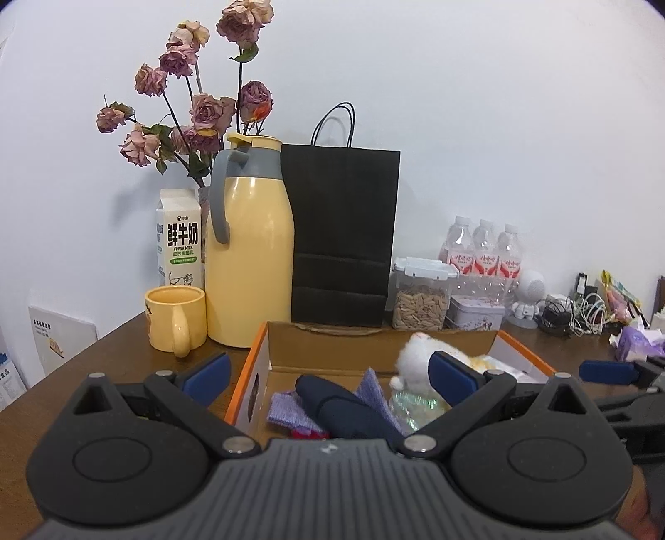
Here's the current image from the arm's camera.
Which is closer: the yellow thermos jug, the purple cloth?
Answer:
The purple cloth
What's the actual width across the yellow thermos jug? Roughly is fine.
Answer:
Roughly 0.13 m
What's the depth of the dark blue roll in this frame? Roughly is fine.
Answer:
Roughly 0.25 m
